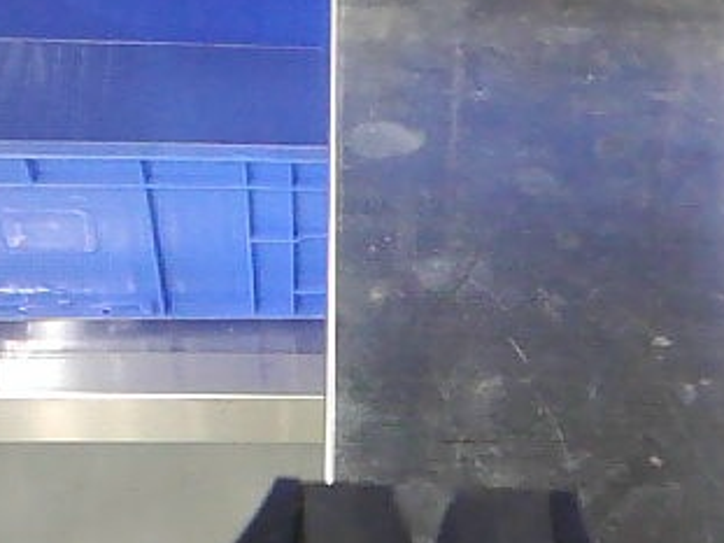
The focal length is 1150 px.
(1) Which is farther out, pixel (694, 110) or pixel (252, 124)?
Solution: Pixel (252, 124).
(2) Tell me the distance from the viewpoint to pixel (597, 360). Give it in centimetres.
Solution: 32.2 centimeters.
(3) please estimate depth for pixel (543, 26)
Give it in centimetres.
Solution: 42.7 centimeters.
